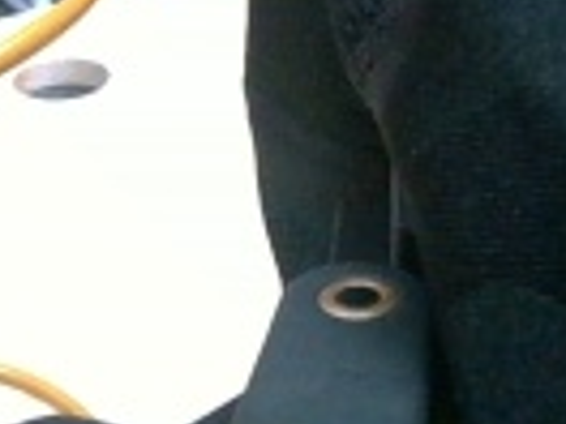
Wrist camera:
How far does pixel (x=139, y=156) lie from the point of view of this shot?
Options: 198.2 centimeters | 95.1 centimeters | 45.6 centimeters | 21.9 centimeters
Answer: 45.6 centimeters
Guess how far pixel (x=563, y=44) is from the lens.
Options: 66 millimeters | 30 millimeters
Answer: 66 millimeters
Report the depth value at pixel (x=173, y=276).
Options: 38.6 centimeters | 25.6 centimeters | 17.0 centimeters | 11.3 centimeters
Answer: 38.6 centimeters
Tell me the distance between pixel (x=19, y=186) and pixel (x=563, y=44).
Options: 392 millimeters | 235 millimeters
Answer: 392 millimeters
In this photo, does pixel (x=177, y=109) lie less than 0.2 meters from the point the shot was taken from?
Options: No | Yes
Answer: No
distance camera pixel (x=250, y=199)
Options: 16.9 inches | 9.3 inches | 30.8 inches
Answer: 16.9 inches
